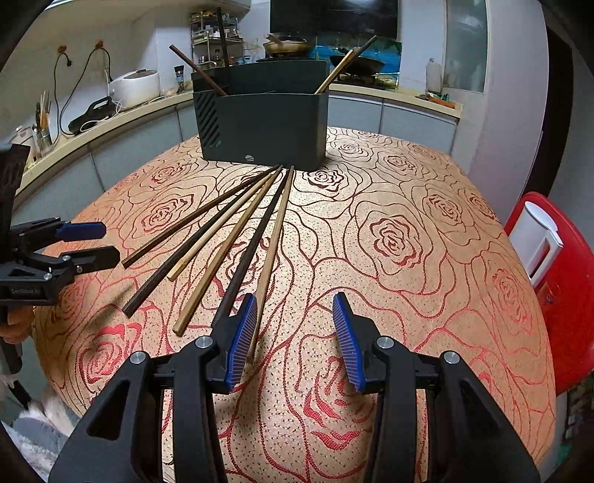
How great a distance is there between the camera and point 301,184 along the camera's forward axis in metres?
0.288

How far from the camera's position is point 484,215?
25.2 cm

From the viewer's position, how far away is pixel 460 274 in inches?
6.85

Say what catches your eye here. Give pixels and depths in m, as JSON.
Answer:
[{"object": "orange cloth", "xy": [426, 297], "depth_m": 0.159}]

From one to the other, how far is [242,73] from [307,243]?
0.959 feet

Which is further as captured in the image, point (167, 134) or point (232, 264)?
point (167, 134)

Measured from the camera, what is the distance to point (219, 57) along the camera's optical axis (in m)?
1.097

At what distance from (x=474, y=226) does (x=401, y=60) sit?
152.1 centimetres

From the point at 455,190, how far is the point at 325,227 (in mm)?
260

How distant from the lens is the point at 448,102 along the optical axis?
0.785 meters

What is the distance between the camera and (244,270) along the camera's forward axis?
178 millimetres

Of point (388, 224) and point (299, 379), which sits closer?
point (299, 379)

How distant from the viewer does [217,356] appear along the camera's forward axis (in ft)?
0.240

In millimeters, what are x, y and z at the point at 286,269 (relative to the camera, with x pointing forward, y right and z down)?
(182, -7, 21)

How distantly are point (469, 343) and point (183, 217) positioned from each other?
301mm

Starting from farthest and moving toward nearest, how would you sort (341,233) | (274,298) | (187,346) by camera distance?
(341,233), (274,298), (187,346)

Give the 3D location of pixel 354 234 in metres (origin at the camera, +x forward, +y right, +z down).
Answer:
(0.215, 0.057, -0.009)

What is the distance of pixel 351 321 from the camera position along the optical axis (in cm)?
9.5
